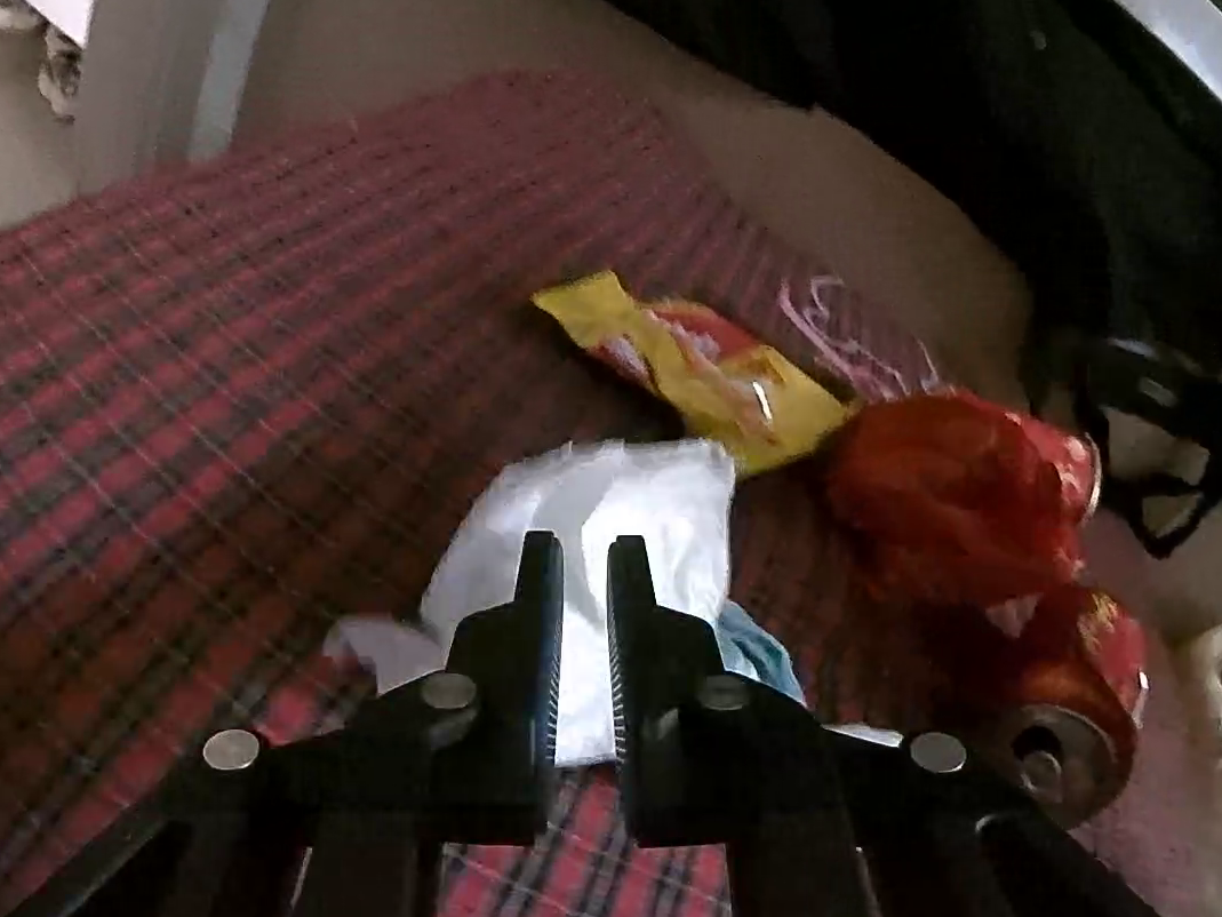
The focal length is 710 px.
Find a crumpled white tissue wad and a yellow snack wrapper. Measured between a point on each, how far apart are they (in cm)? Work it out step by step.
Crumpled white tissue wad: at (647, 500), depth ≈ 13.4 cm
Yellow snack wrapper: at (693, 374), depth ≈ 24.8 cm
Offset in the image plane ≈ 3.6 cm
Depth offset = 24.8 − 13.4 = 11.4 cm
Straight-line distance = √(offset in the image plane² + depth offset²) = √(3.6² + 11.4²) = 12.0 cm
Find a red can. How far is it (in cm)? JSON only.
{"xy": [1081, 694], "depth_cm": 16.0}
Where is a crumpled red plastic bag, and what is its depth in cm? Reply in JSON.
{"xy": [956, 488], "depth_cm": 20.1}
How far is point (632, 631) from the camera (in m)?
0.090
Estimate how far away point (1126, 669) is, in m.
0.186
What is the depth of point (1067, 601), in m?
0.205
